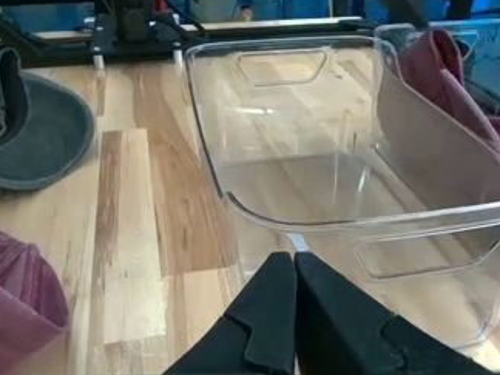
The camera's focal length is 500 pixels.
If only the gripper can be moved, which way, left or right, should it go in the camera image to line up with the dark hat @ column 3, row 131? left
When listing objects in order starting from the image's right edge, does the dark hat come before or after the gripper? after
